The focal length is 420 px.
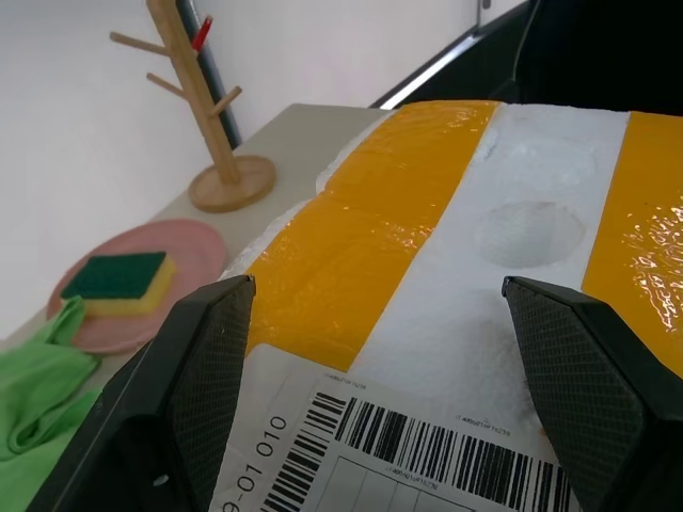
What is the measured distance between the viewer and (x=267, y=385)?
10.7 cm

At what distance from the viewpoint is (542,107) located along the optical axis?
0.174 meters

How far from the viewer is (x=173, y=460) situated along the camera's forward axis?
61 mm

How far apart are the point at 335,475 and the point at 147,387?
1.98 inches

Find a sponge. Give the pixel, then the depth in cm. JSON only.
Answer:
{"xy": [118, 280], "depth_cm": 43.8}

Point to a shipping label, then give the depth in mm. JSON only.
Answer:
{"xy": [407, 447], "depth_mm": 93}

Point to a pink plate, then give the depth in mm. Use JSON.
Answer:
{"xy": [204, 251], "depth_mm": 473}

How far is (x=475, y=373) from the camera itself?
0.102 m

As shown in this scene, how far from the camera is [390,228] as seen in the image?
0.141 metres

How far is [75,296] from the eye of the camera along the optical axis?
431 mm

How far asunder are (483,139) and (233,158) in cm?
46.8

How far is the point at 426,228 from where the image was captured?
0.139 meters

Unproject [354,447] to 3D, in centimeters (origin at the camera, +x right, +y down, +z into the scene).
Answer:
(0.3, 4.4, 9.5)

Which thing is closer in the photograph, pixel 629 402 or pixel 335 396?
pixel 629 402

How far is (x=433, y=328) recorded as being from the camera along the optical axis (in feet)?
0.360

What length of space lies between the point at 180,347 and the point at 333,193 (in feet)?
0.340

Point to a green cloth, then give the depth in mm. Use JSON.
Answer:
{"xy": [31, 384], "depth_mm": 350}

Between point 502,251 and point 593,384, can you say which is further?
point 502,251

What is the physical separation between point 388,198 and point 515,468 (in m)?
0.096

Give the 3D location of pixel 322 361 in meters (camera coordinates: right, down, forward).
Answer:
(-0.004, 0.027, 0.108)

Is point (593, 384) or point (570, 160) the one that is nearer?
point (593, 384)
